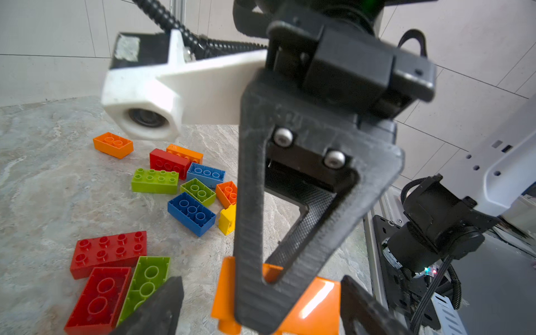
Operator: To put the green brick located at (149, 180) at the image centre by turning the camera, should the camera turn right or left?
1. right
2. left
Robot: 2
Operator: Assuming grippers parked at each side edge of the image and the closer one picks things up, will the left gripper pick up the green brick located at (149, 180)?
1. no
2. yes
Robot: 2
